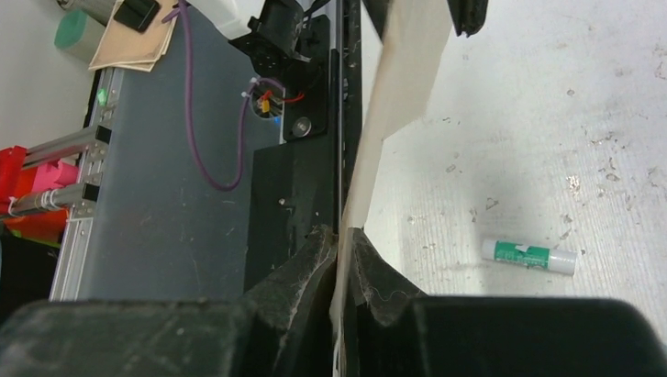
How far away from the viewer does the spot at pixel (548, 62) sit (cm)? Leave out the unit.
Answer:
42.6
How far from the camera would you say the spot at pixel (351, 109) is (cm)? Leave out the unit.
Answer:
53.8
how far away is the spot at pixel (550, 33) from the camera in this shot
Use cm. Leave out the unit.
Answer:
43.4
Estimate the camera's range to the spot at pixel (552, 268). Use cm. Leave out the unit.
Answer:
35.7
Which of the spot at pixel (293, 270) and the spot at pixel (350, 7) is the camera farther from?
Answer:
spot at pixel (350, 7)
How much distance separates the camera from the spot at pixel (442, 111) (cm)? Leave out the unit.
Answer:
47.0
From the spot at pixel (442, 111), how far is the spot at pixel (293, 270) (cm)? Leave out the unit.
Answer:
41.2
